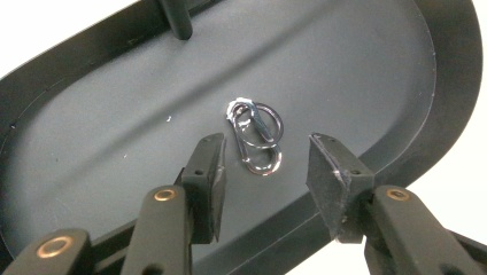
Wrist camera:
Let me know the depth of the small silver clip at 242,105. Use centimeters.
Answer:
15.3 cm
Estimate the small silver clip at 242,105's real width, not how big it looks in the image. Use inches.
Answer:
1.2 in
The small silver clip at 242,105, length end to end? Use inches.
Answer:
1.9 in
